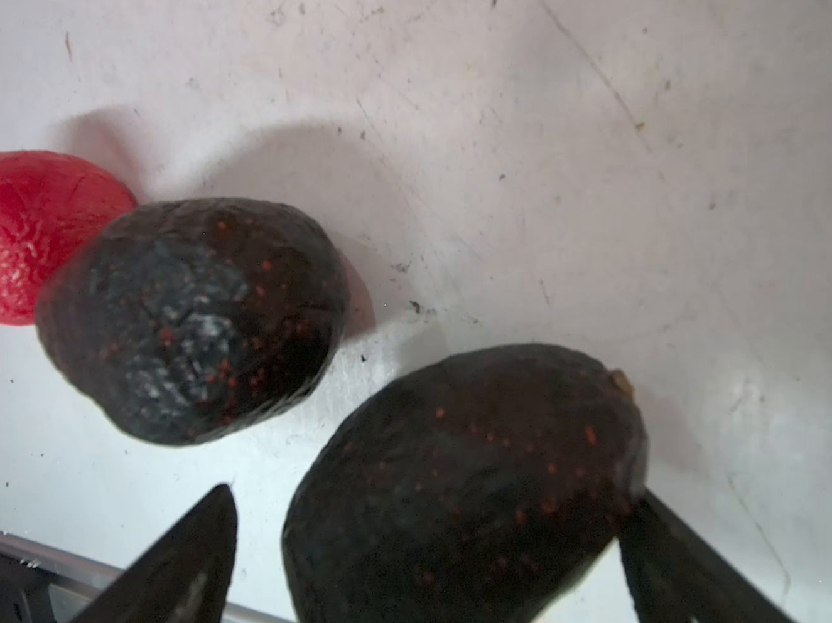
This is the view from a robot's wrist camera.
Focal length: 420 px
For the fingertips to be even with the red apple located at (17, 236), the arm must advance 5.8 centimetres.
To face the red apple located at (17, 236) head-on, the hand should translate 12.2 centimetres to the left and 3.7 centimetres up.
